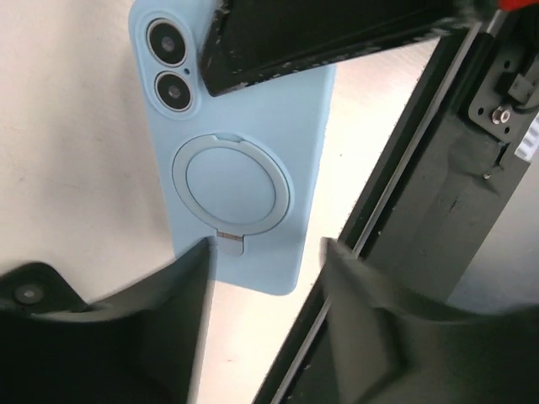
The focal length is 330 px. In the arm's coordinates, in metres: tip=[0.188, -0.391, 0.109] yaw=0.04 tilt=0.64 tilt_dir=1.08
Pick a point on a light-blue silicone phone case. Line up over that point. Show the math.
Light-blue silicone phone case: pixel (238, 155)
Where the gripper would land: (261, 236)
Offset right in the picture ≈ -0.010 m
Offset up in the picture ≈ 0.040 m
Picture right, in the arm's axes = (cos(yaw), sin(yaw)) = (cos(0.04), sin(0.04)) = (0.999, 0.040)
Picture up, in the arm's axes = (-sin(yaw), cos(yaw)) = (-0.040, 0.999)
Move = offset right × picture right + offset up × picture up = -0.010 × (0.999, 0.040) + 0.040 × (-0.040, 0.999) = (-0.012, 0.040) m
Goal = tip + move = (0.188, -0.391) + (-0.012, 0.040) = (0.176, -0.351) m
Distance to move = √((-0.012)² + 0.040²) = 0.042 m
Lined up already (within 0.02 m)? 0.042 ≥ 0.02, so no
